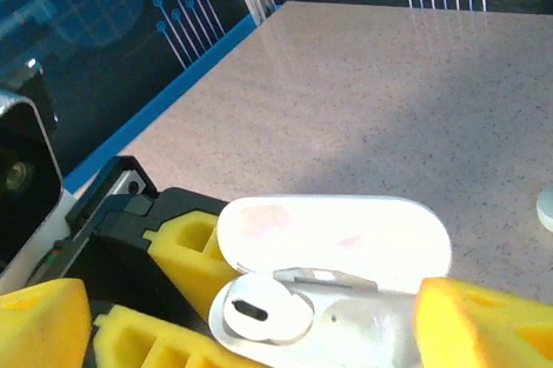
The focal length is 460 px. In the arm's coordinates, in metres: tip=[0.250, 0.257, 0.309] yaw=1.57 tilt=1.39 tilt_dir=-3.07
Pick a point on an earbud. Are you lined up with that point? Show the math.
Earbud: pixel (261, 309)
Where the gripper would land if it went straight down: (286, 352)
Error right in the picture ~ -0.003 m
Error up in the picture ~ 0.009 m
Picture right, in the arm's axes = (cos(yaw), sin(yaw)) = (cos(1.57), sin(1.57)) = (0.001, 1.000)
Picture up, in the arm's axes = (-sin(yaw), cos(yaw)) = (-1.000, 0.001)
Move = error right * picture right + error up * picture up = -0.003 * (0.001, 1.000) + 0.009 * (-1.000, 0.001) = (-0.009, -0.003) m
Target = tip + move = (0.250, 0.257) + (-0.009, -0.003) = (0.241, 0.254) m
Distance to move = sqrt((-0.009)**2 + (-0.003)**2) = 0.009 m
Lined up (within 0.02 m)? 0.009 < 0.02, so yes
